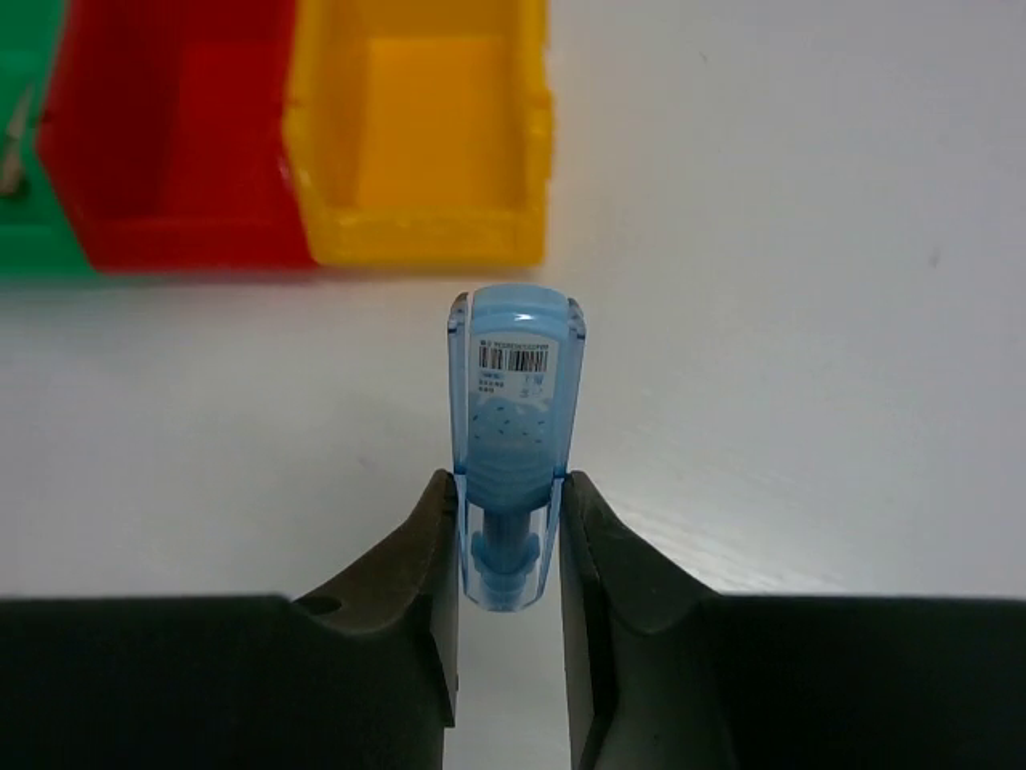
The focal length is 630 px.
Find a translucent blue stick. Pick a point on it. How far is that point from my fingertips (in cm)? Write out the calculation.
Where the fingertips would meet: pixel (512, 488), depth ≈ 14.9 cm
Translucent blue stick: pixel (513, 433), depth ≈ 12.3 cm
Ahead = object depth − fingertip depth = 12.3 − 14.9 = -2.6 cm
Right of the fingertips ≈ 0.1 cm
Down from the fingertips ≈ -1.5 cm
Straight-line distance = √(ahead² + right² + down²) = √((-2.6)² + 0.1² + (-1.5)²) = 3.0 cm
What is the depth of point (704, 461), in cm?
31.0
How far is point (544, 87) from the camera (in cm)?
29.0
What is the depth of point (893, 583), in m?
0.291
